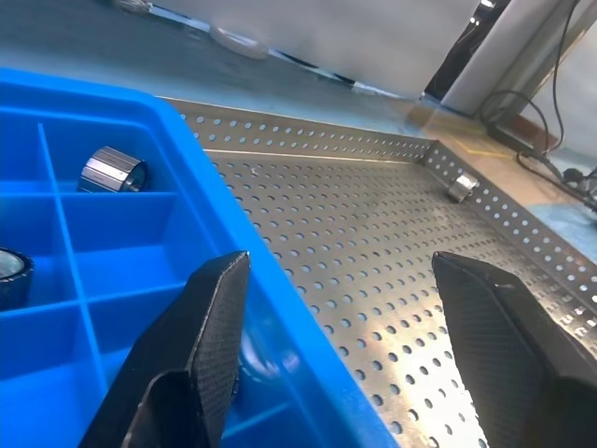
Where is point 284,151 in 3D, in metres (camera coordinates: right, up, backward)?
(-0.013, 0.072, -0.356)

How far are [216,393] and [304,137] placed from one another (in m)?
0.311

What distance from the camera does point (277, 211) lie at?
27.8 centimetres

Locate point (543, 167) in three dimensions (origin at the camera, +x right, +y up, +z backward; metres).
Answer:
(0.586, 0.141, -0.873)

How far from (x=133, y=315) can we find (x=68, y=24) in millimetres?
378

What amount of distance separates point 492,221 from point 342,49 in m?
0.409

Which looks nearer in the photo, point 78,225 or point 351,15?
point 78,225

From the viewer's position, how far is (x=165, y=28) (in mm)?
493

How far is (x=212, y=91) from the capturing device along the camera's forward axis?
1.307 feet

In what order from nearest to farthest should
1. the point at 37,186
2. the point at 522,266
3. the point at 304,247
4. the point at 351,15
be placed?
the point at 37,186, the point at 304,247, the point at 522,266, the point at 351,15

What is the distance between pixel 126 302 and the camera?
13.1 cm

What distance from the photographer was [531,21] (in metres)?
0.866

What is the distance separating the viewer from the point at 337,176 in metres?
0.375

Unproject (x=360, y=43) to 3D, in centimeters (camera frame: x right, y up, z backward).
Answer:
(11.3, 33.5, -66.9)

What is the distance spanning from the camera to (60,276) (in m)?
0.144

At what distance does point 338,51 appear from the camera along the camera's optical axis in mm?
663

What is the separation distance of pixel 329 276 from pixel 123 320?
138 millimetres

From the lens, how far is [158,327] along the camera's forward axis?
72 mm

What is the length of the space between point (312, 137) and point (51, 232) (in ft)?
0.848

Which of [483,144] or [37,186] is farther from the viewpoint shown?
[483,144]

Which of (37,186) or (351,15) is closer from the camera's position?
(37,186)

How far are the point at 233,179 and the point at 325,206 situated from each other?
0.081m

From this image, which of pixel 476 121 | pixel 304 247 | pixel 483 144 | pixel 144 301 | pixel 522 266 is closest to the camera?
pixel 144 301
